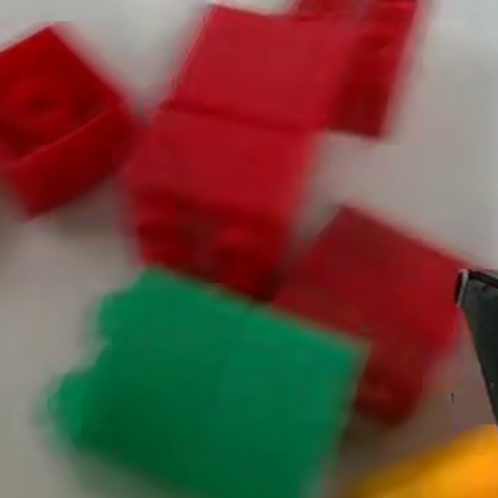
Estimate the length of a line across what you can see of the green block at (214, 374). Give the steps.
True size ≈ 3.1 cm
Endpoints: (167, 487), (247, 300)
Apparent size = sqrt((247 - 167)^2 + (487 - 300)^2) = 203 px
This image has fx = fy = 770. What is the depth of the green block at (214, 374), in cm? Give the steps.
Depth = focal length * true size / apparent size = 770 * 3.1 / 203 = 11.8 cm
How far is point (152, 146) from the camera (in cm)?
14.1
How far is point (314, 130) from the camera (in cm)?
14.1
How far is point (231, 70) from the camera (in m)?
0.151
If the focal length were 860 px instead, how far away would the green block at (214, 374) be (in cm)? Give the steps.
Depth = focal length * true size / apparent size = 860 * 3.1 / 203 = 13.1 cm
